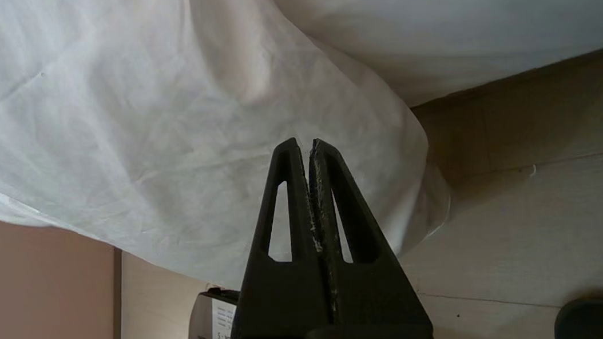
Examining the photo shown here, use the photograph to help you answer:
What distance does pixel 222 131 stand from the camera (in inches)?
7.95

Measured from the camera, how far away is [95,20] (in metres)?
0.158

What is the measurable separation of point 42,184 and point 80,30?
0.175m

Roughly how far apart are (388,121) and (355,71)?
0.122 feet

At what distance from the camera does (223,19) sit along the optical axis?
16.2 centimetres

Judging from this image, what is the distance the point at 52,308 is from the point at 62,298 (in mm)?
67

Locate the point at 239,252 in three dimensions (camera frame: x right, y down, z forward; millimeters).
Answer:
(-58, 78, 342)

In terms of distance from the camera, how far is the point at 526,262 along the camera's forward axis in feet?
1.977

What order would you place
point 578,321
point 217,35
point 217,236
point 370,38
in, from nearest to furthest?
point 217,35
point 370,38
point 217,236
point 578,321

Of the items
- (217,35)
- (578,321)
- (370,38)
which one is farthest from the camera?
(578,321)

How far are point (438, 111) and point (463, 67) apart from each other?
46.2cm

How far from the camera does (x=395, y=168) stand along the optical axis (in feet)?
0.856

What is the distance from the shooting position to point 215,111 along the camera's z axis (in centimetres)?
18.7

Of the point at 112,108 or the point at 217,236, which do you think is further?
the point at 217,236

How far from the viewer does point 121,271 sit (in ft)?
7.937

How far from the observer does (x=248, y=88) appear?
17.4cm

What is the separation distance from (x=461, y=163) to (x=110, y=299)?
93.32 inches

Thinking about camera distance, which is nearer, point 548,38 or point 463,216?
point 548,38

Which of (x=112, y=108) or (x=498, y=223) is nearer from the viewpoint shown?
(x=112, y=108)

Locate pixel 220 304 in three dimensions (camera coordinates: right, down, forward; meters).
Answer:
(-0.173, 0.287, 0.778)

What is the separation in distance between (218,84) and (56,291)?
2.383m

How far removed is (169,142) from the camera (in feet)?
0.701

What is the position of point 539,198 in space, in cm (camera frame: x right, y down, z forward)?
(36.7, 4.4, 58.9)
